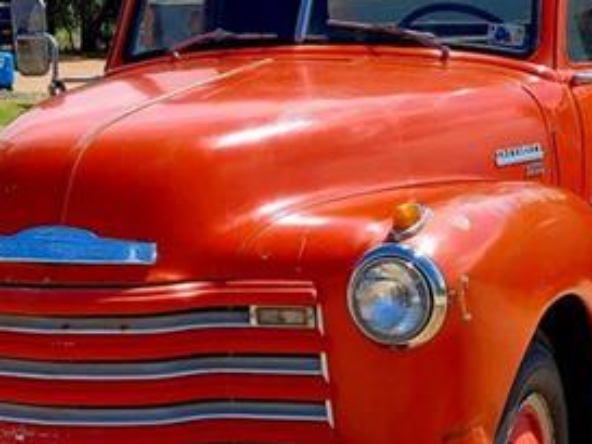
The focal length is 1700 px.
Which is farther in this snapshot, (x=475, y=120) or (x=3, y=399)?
(x=475, y=120)

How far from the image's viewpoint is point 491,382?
3989mm

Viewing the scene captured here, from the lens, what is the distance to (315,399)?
12.8 feet

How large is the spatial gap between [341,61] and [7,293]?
5.12 ft

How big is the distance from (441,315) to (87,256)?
2.79 ft

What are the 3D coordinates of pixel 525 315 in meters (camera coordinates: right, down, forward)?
(0.56, 0.23, 4.17)

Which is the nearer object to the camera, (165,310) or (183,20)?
(165,310)

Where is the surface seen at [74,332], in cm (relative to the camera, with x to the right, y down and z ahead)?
(-52, 26, 399)

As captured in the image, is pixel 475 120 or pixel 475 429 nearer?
pixel 475 429

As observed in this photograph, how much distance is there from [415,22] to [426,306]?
1820mm

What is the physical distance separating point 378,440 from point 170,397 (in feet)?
1.63

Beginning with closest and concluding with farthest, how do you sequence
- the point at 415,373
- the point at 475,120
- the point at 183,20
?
the point at 415,373
the point at 475,120
the point at 183,20

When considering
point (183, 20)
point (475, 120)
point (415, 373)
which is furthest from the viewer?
point (183, 20)

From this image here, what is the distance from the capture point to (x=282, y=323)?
389 cm

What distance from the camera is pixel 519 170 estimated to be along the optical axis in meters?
4.94

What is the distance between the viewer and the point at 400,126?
462 cm

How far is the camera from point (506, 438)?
412 centimetres

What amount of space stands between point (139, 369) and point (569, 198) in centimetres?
144

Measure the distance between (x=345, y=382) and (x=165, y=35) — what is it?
7.36 feet

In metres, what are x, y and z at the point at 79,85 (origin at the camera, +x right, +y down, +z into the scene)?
(-0.72, -0.45, 5.60)

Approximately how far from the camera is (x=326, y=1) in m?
5.44

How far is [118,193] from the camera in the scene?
4083 millimetres

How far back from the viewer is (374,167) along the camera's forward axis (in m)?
4.51
